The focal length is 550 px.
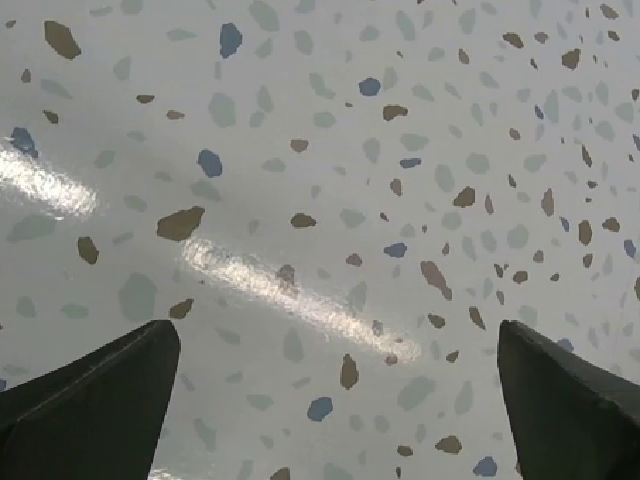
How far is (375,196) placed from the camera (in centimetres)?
33.5

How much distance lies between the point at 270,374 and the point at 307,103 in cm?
15.7

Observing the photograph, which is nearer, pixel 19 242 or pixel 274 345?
pixel 19 242

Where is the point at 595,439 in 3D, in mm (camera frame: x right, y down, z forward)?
(45, 32, 85)

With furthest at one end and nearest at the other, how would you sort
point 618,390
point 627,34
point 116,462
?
point 627,34 → point 116,462 → point 618,390

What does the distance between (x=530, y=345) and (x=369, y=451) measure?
21.5cm

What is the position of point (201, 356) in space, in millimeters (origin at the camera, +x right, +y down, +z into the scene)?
(-60, 59, 285)

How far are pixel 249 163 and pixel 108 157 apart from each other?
0.071 meters

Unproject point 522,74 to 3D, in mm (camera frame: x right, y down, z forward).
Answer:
(149, -122, 395)

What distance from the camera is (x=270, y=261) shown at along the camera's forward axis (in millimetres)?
305

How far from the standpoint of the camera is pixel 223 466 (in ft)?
0.923

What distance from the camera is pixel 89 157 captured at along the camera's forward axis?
27.9 centimetres

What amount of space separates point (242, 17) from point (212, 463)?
0.798 ft

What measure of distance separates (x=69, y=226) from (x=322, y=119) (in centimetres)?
14.9

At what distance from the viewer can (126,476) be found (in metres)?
0.120

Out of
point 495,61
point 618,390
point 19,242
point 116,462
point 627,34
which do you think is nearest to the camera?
point 618,390

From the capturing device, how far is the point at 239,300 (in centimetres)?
29.6

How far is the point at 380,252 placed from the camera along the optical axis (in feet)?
1.087

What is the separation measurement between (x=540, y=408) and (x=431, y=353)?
0.227 meters

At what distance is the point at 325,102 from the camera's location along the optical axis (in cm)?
33.2

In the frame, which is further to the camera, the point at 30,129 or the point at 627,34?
the point at 627,34

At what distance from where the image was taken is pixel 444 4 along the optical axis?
1.236 ft
